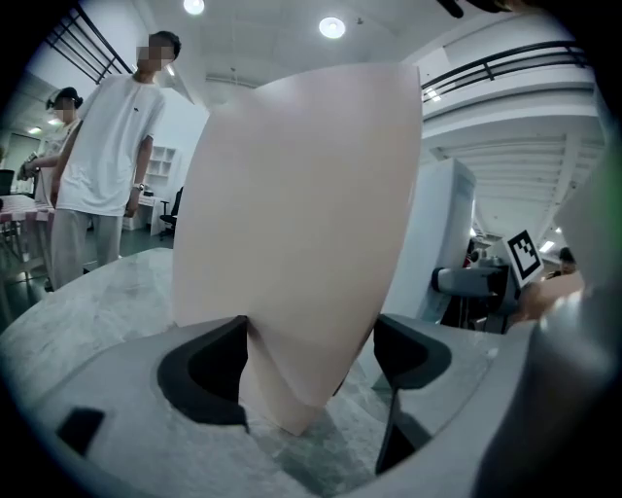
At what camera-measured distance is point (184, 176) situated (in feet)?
8.131

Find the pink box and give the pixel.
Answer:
(301, 214)

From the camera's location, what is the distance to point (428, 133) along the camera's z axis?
1.262 metres

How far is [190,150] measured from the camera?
239.5 centimetres

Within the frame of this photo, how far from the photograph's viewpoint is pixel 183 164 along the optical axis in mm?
2405

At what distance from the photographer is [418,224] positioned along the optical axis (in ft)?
1.821
